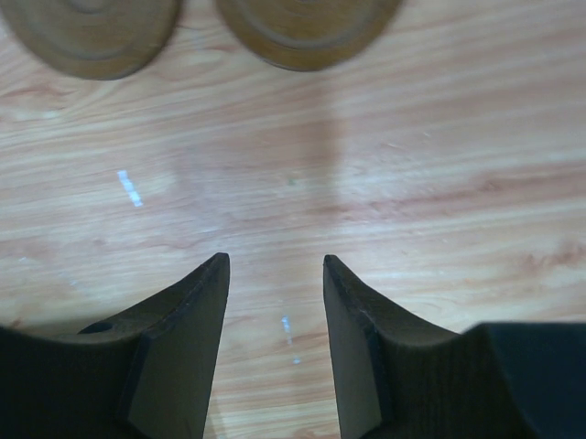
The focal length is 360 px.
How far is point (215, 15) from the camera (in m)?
0.201
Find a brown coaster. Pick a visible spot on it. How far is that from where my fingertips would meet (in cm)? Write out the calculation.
Where the fingertips would meet: at (274, 264), depth: about 14.9 cm
Brown coaster: at (90, 38), depth: about 20.2 cm
Ahead = object depth - fingertip depth = 20.2 - 14.9 = 5.3 cm
Right of the fingertips: about -10.8 cm
Down from the fingertips: about -12.2 cm
Straight-line distance = sqrt(ahead^2 + right^2 + down^2) = sqrt(5.3^2 + (-10.8)^2 + (-12.2)^2) = 17.1 cm
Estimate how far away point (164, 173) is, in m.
0.231
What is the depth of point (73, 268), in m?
0.256
